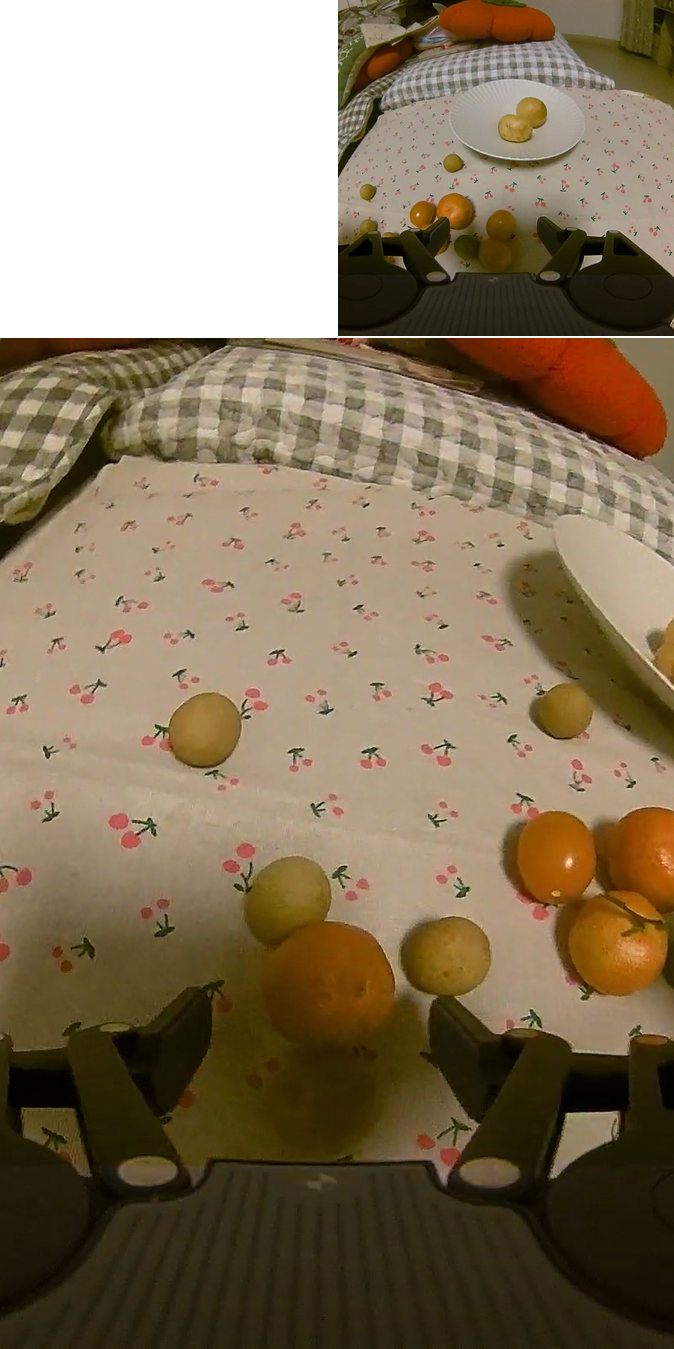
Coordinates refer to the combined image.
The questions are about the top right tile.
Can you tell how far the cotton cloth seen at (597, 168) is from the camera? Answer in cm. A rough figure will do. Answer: Roughly 26 cm.
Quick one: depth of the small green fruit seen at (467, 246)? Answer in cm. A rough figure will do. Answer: 19 cm, roughly.
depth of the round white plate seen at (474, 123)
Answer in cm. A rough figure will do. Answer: About 31 cm.
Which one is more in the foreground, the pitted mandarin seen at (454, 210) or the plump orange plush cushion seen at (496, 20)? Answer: That's the pitted mandarin.
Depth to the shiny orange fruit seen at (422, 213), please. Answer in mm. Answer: It's 220 mm away.
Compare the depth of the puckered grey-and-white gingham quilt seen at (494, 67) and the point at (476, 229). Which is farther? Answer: It's the puckered grey-and-white gingham quilt seen at (494, 67).
